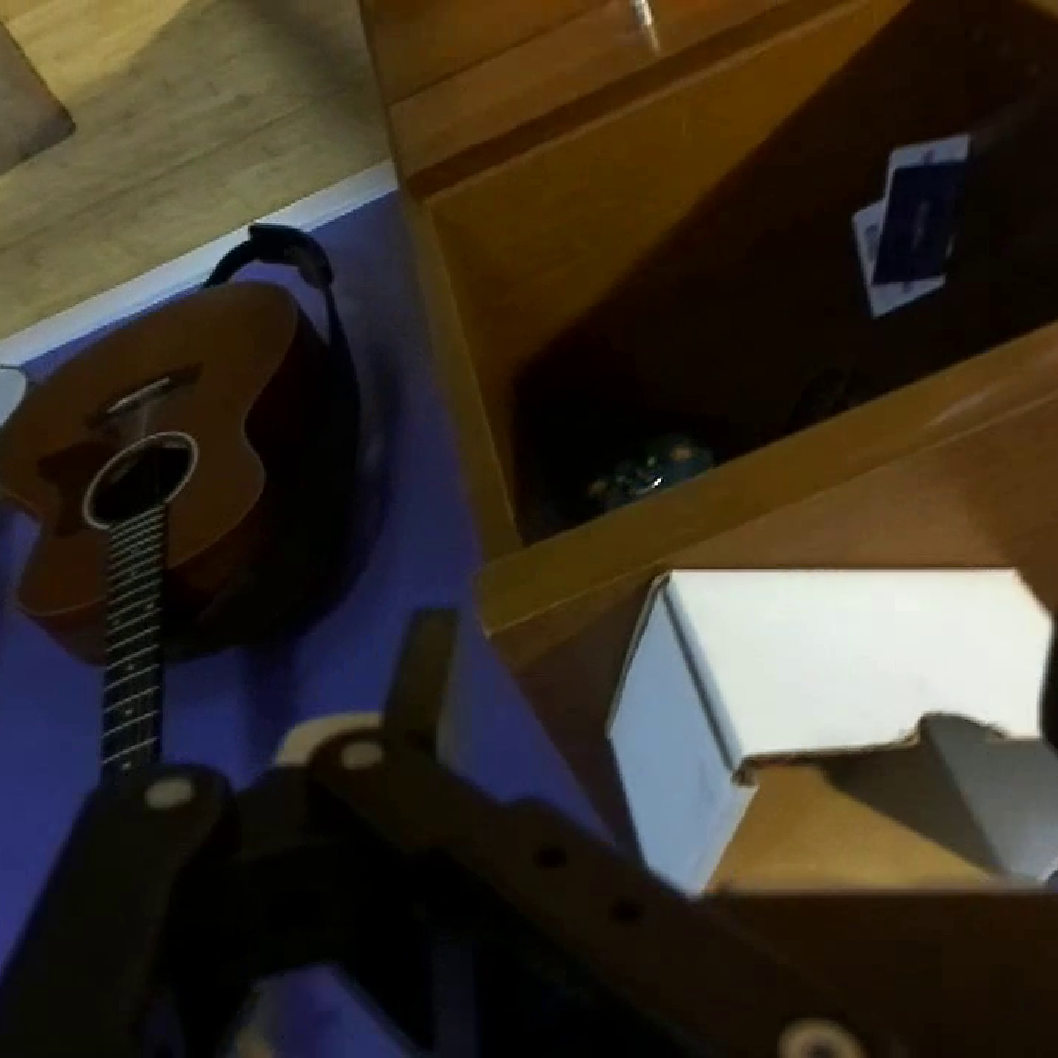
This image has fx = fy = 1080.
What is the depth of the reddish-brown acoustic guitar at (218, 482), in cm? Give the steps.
Actual span ≈ 40.4 cm
Endpoints: (32, 617), (354, 385)
Span in pixels = √((354 − 32)² + (617 − 385)²) = 397 px
Distance from the camera = focal length × actual span / span in pixels = 1080 × 40.4 / 397 = 109.9 cm
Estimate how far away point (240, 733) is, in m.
0.97
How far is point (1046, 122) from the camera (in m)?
0.59
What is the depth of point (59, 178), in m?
1.60
